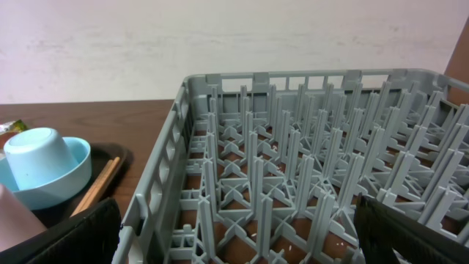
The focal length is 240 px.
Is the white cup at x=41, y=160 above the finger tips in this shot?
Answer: Yes
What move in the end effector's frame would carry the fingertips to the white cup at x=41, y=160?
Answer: Left: 234 millimetres / down: 80 millimetres / forward: 173 millimetres
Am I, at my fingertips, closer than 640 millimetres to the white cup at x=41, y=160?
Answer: Yes
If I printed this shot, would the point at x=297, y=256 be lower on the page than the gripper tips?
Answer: Yes
